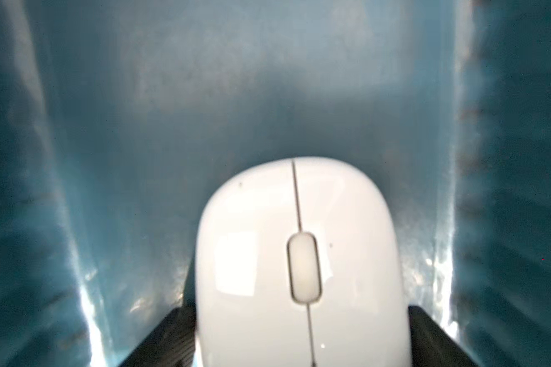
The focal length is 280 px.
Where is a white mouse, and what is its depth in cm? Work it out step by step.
Pixel: (302, 322)
Edge pixels: (196, 290), (402, 282)
Size in the image = sqrt((402 - 196)^2 + (290 - 282)^2) = 206 px
Actual size: about 5.5 cm
Distance = focal length * actual size / size in the image = 280 * 5.5 / 206 = 7.5 cm
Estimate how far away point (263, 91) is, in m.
0.082
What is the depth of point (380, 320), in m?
0.072
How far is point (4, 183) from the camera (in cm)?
7.9
